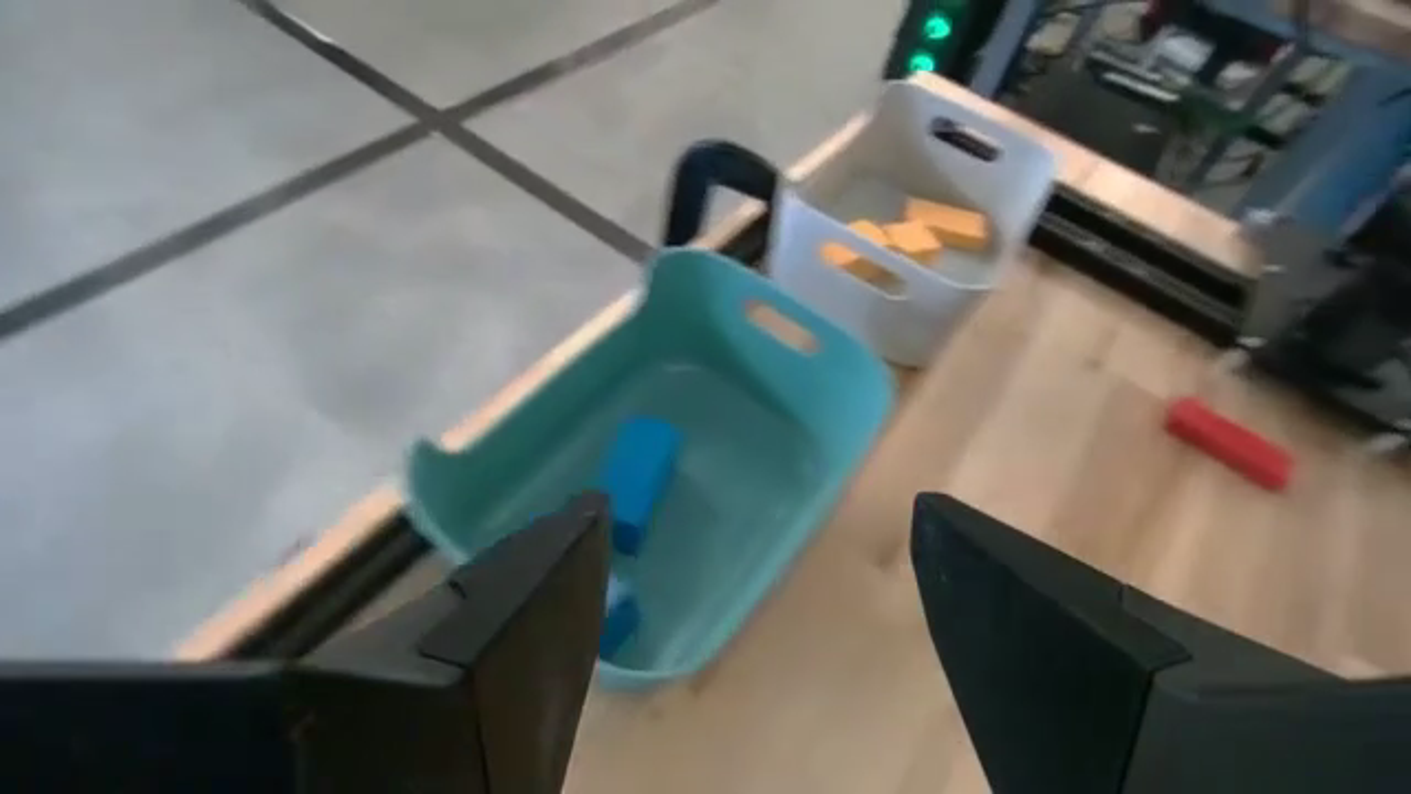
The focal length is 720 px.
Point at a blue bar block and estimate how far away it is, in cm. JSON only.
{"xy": [633, 475], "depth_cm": 33.8}
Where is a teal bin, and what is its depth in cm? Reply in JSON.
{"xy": [722, 360], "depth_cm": 41.0}
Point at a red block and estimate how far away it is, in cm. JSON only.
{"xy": [1198, 426], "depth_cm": 44.8}
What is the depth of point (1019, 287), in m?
0.524
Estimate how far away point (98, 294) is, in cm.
138.7
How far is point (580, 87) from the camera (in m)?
2.097
